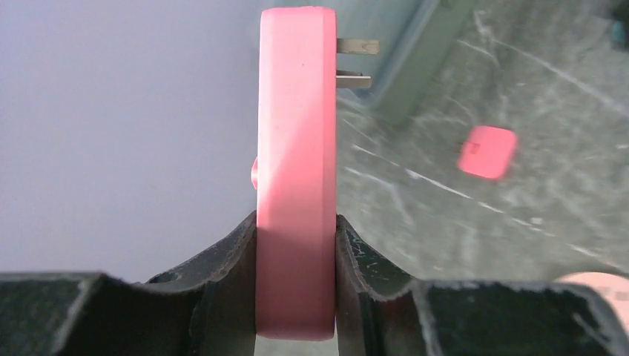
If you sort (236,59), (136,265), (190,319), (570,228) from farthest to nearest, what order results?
(136,265)
(236,59)
(570,228)
(190,319)

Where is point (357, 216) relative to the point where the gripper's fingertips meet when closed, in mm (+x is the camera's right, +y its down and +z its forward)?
(76, 41, 369)

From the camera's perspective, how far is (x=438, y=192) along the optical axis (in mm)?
445

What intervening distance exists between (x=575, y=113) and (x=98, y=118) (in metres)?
0.610

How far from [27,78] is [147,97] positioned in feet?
0.438

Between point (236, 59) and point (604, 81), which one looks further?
point (236, 59)

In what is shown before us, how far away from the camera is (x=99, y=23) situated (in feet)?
1.320

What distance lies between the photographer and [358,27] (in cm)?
37.0

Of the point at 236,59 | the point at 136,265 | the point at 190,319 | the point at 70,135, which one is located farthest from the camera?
the point at 136,265

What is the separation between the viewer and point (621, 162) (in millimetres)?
332

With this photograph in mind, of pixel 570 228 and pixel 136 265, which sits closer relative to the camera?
pixel 570 228

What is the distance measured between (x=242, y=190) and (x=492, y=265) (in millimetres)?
456

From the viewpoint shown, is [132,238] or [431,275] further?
[132,238]

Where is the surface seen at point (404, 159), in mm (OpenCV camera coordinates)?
(140, -32, 492)

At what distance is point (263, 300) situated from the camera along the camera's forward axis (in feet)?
0.377

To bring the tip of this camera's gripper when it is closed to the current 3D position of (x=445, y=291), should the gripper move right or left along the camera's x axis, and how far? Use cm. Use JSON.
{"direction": "right", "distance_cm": 2.0}

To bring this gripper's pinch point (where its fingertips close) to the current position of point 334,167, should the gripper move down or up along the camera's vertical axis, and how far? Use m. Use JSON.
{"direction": "up", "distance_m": 0.022}

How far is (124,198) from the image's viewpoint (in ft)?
1.672

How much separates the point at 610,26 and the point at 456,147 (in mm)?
211

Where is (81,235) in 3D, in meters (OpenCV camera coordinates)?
(-0.360, 0.086, 0.492)

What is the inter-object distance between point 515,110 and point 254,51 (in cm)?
40.8

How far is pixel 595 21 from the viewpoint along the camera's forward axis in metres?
0.380

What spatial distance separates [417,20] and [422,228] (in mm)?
275

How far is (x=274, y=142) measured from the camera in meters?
0.120

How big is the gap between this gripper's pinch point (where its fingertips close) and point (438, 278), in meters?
0.335

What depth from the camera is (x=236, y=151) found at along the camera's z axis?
1.989 feet

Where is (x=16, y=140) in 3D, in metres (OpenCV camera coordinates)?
(-0.374, -0.050, 0.398)
